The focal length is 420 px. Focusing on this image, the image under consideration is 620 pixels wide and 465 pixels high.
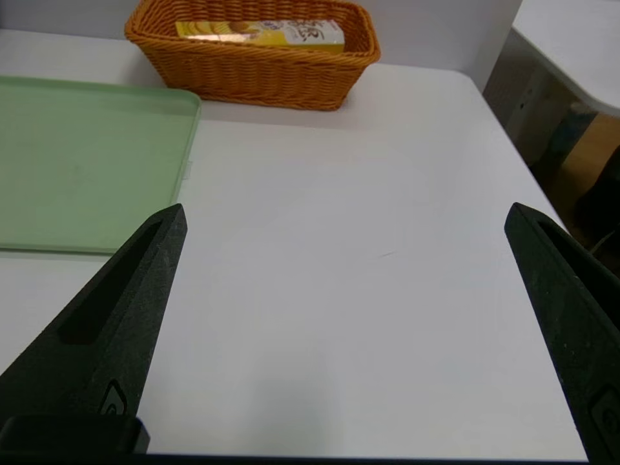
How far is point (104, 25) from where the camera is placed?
0.616m

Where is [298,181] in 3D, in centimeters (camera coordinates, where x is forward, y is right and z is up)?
(43.7, -1.2, 5.3)

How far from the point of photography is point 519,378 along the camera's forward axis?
12.32 inches

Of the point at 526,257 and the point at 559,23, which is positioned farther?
the point at 559,23

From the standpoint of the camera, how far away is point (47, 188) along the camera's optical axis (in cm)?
38.3

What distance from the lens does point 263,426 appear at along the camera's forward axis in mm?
268

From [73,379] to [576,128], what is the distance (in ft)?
6.365

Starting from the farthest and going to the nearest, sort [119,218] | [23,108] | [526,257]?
[23,108] → [119,218] → [526,257]

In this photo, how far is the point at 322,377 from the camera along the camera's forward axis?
11.65 inches

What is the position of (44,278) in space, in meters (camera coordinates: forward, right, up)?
(0.322, -0.206, -0.035)

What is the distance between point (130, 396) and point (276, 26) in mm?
536

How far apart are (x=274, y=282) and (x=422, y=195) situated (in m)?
0.195

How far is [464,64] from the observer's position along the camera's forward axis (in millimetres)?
681

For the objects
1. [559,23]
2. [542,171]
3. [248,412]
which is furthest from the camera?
[542,171]

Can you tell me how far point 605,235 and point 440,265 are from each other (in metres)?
1.515

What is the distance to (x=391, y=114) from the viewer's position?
55.3 centimetres

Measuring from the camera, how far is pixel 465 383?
1.001 ft

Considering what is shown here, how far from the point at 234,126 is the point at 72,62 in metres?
0.261

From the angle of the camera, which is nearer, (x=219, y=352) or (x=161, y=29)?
(x=219, y=352)

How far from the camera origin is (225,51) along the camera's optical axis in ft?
1.492

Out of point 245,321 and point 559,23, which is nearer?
point 245,321

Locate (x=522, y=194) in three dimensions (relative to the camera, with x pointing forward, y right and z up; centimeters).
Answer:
(46.8, 23.8, 4.2)

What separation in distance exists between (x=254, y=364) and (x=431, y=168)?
0.306 metres
